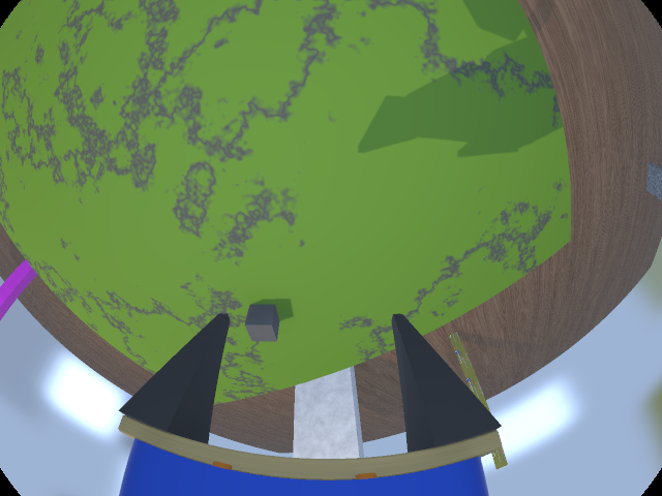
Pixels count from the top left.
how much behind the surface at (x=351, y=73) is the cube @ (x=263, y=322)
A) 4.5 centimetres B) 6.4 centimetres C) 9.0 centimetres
C)
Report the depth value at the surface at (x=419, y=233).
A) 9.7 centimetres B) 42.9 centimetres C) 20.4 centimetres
C)
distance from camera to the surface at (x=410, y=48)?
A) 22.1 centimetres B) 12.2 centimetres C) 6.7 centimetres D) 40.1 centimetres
B)
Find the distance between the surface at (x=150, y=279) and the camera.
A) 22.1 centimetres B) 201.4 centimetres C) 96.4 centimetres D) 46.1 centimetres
A)
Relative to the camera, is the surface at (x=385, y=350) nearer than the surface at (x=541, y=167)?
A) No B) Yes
A)
